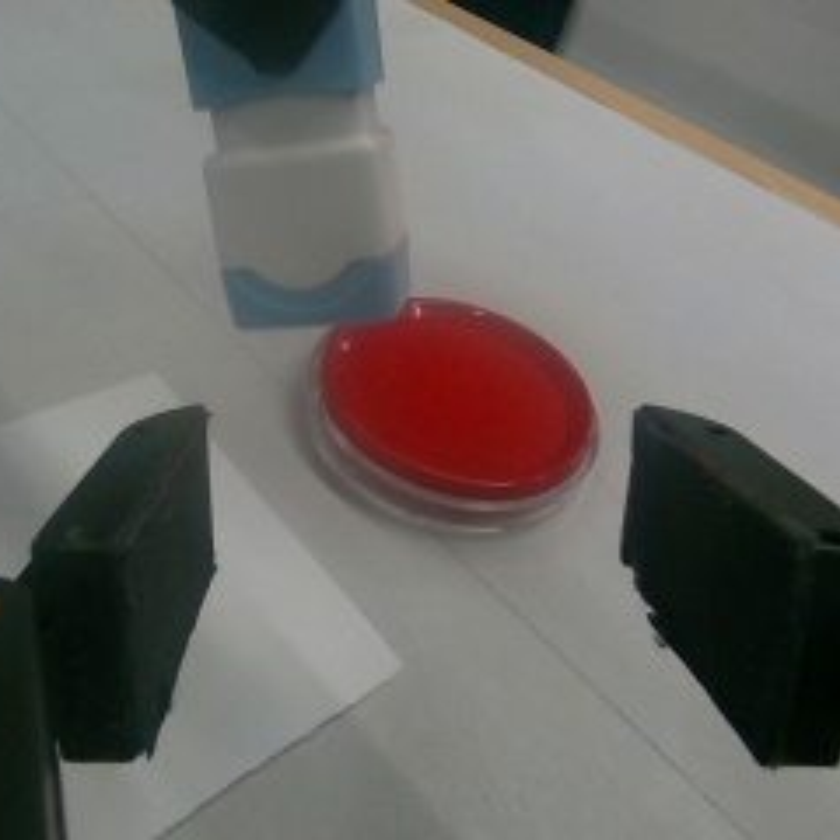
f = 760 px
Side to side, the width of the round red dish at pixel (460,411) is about 7.5 centimeters.
